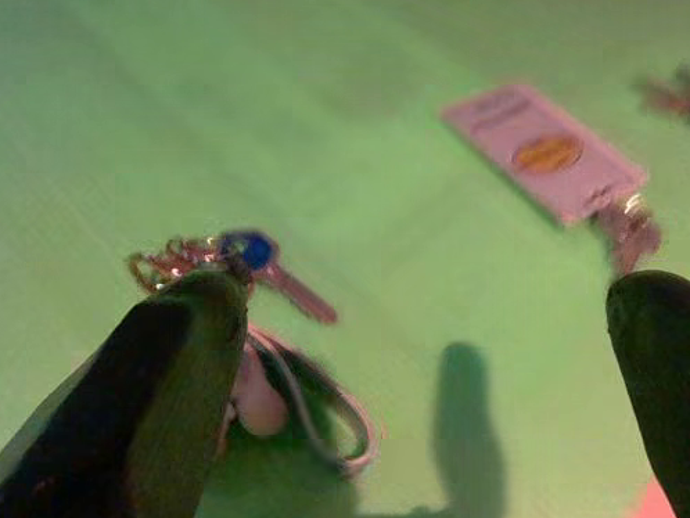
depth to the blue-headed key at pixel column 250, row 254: 20 centimeters
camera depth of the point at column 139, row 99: 25 centimeters
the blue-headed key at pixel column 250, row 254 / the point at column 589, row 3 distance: 25 centimeters
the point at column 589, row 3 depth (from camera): 31 centimeters
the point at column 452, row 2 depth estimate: 30 centimeters
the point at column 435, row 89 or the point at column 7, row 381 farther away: the point at column 435, row 89
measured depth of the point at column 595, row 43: 28 centimeters
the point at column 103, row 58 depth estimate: 26 centimeters
